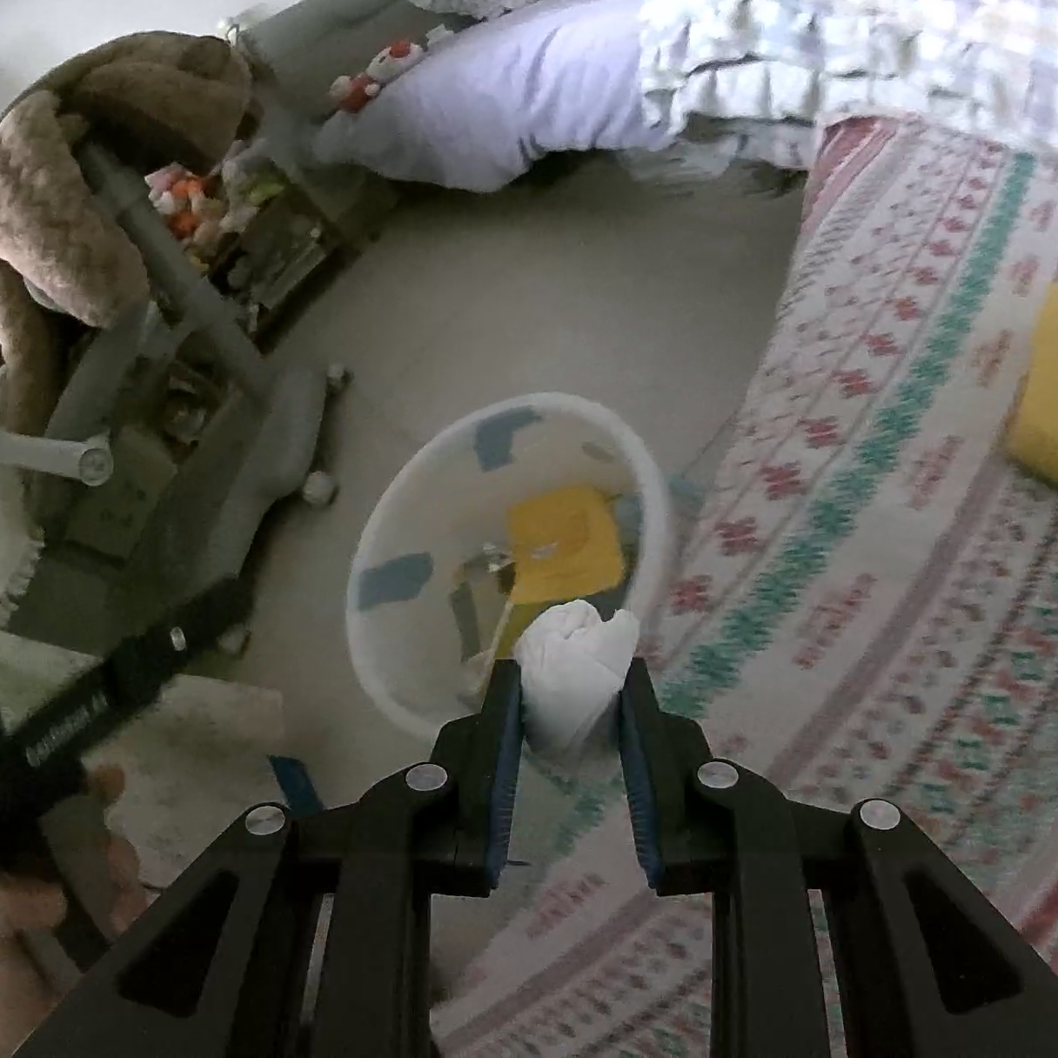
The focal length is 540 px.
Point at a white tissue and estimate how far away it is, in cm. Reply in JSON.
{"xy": [572, 655], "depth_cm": 11.2}
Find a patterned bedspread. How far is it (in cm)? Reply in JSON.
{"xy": [891, 616], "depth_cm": 15.6}
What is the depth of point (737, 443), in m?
0.210
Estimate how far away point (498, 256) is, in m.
0.956
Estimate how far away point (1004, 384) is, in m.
0.162
